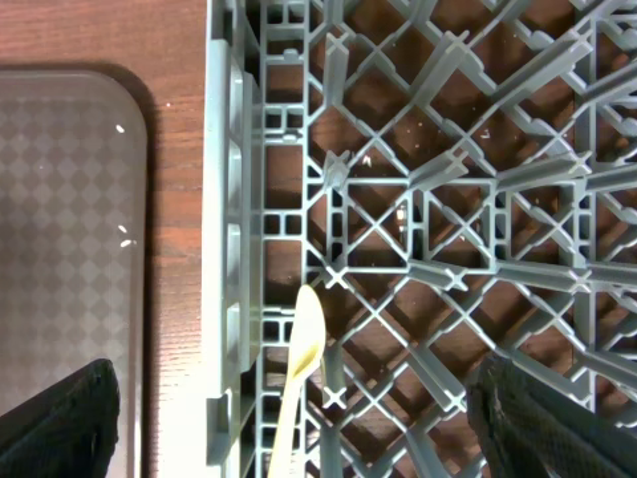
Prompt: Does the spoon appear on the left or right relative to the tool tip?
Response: right

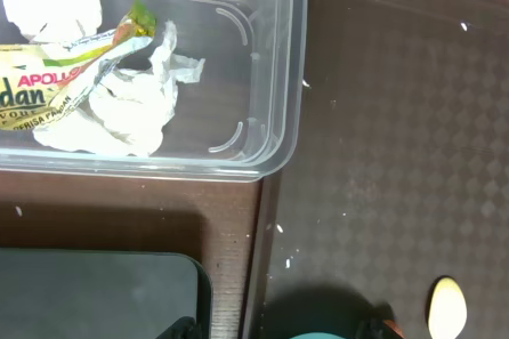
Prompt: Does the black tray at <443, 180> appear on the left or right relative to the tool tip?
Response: right

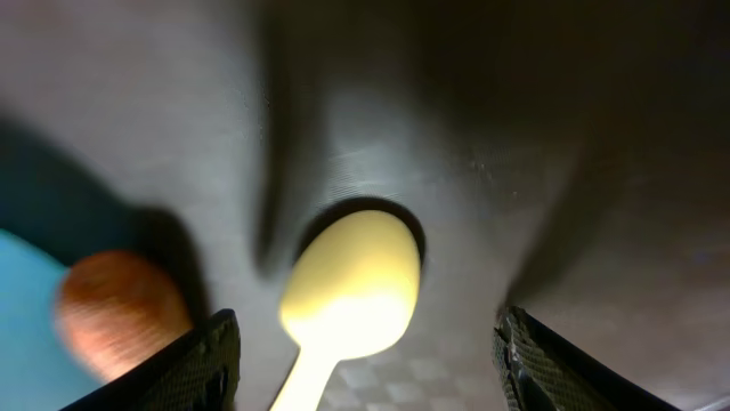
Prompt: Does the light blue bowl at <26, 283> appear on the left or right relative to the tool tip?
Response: left

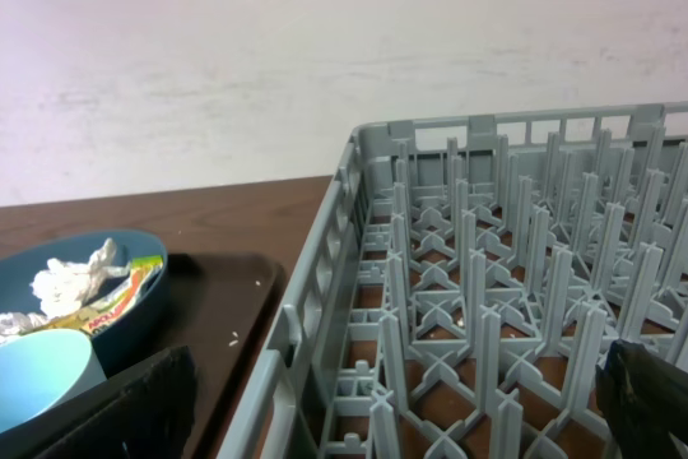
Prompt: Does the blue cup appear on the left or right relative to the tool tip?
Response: left

